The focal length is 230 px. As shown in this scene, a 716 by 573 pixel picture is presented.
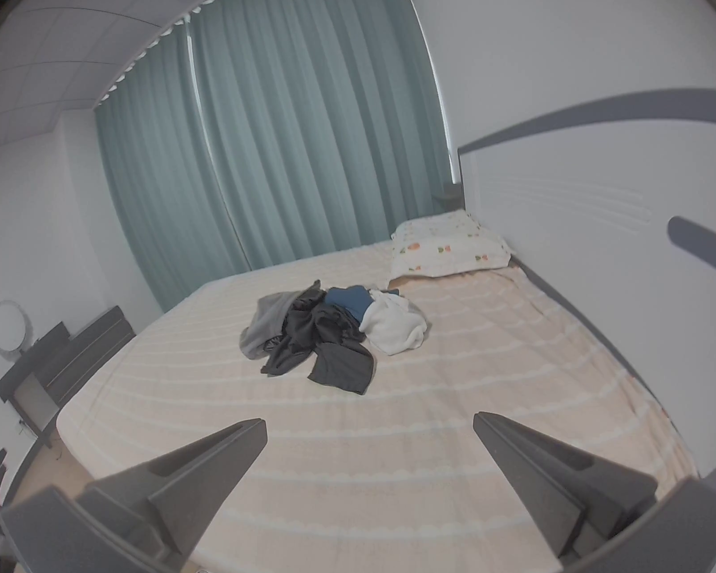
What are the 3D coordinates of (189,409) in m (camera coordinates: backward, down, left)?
(-0.450, 0.298, 0.425)

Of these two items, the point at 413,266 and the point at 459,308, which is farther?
the point at 413,266

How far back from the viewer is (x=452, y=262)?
72.4 centimetres

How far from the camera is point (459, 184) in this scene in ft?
4.167

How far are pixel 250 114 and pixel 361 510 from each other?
2.061 meters

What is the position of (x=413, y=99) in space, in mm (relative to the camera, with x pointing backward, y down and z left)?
(-1250, -1227, -348)

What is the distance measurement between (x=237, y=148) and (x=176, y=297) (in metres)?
1.760

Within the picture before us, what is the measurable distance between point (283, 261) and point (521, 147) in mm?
1699

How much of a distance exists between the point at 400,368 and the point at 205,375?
1.814ft

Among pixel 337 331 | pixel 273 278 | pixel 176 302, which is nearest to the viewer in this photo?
pixel 337 331

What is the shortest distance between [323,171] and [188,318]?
1239 mm

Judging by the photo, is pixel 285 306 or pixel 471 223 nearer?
pixel 285 306

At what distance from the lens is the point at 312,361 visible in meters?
0.525

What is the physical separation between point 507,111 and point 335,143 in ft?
3.721

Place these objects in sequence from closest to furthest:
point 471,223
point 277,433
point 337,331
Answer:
point 277,433 → point 337,331 → point 471,223

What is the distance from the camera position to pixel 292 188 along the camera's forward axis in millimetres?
1574

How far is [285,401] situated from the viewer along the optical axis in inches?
16.76

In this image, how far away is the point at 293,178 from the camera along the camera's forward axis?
1541 millimetres

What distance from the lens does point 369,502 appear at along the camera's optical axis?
22.3 cm

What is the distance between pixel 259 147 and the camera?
1461 mm

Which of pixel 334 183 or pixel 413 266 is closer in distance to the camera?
pixel 413 266

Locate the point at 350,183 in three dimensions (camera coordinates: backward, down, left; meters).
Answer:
(-1.520, -0.708, 0.051)

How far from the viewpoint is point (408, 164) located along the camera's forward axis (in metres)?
1.469
